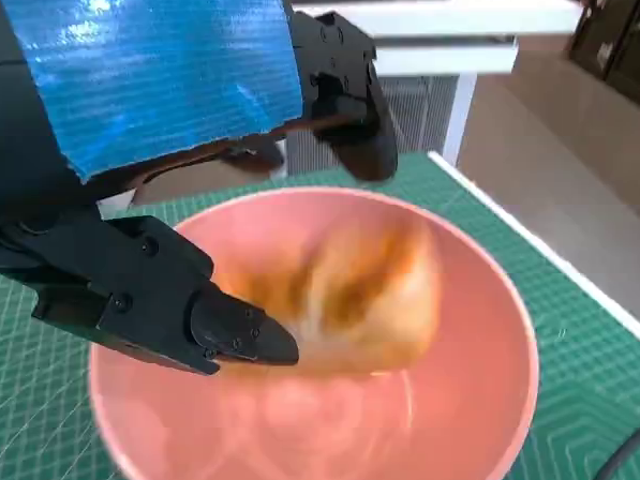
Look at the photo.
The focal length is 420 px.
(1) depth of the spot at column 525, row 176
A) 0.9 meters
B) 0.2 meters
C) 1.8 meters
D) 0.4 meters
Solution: C
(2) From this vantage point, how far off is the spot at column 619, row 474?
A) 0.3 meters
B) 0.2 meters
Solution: B
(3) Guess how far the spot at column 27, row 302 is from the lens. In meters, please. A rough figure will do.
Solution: 0.3 meters
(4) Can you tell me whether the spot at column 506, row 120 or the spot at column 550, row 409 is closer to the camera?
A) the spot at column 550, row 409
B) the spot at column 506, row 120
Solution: A
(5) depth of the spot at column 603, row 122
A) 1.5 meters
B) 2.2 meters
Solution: B
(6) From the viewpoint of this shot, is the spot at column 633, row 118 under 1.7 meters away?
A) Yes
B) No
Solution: B
